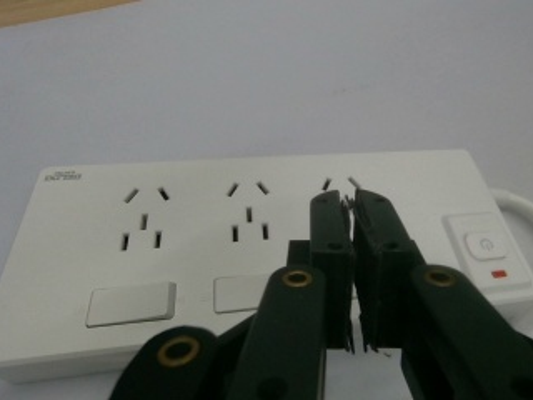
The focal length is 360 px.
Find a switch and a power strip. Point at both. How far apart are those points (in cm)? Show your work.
Switch: pixel (122, 304), depth ≈ 13.0 cm
Power strip: pixel (149, 249), depth ≈ 14.5 cm
Gap across the image ≈ 1.8 cm
Depth gap = 14.5 - 13.0 = 1.5 cm
Straight-line distance = √(gap across the image² + depth gap²) = √(1.8² + 1.5²) = 2.3 cm
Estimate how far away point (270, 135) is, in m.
0.222
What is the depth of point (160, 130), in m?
0.217
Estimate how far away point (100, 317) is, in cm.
12.7
